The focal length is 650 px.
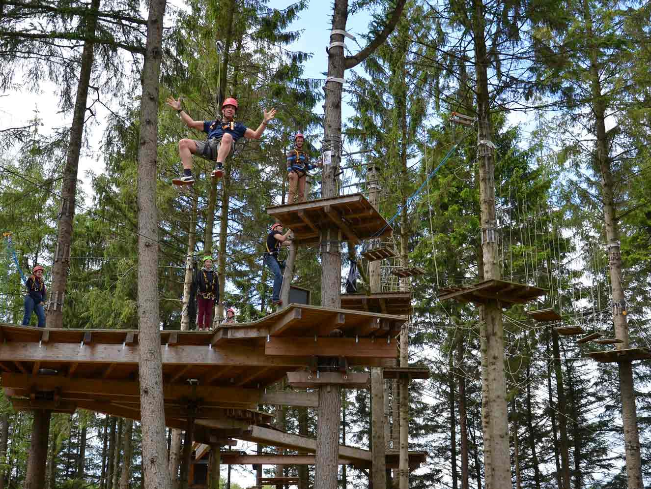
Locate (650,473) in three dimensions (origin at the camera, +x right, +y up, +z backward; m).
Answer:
(12.54, -8.81, -24.98)

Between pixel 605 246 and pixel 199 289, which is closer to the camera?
pixel 199 289

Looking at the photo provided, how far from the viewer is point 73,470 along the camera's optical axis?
32413mm

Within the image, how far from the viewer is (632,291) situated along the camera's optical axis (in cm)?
2263

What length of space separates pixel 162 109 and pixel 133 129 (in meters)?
2.95

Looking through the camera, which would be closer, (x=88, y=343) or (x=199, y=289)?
(x=88, y=343)

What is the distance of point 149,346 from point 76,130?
5.99 metres

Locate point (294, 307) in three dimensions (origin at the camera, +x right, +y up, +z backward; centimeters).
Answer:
(-38, -76, -782)

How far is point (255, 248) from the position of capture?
16.7 m

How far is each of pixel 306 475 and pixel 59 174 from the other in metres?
11.9

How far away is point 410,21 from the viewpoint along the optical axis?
47.1 feet

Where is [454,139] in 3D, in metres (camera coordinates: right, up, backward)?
(3.17, 2.56, -15.88)

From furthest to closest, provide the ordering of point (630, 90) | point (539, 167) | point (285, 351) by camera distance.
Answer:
point (539, 167) → point (630, 90) → point (285, 351)

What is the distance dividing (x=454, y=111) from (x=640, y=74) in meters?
6.68

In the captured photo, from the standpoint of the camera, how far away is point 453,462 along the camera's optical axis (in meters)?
26.4

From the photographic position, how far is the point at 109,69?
40.5ft

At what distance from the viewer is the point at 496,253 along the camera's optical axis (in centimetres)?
1081

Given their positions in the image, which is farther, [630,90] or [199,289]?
[630,90]

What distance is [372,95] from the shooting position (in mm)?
16596

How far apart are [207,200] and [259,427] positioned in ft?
17.1

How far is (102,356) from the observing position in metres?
9.08

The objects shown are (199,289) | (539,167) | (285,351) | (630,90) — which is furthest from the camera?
(539,167)

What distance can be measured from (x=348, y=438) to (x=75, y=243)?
14970 mm
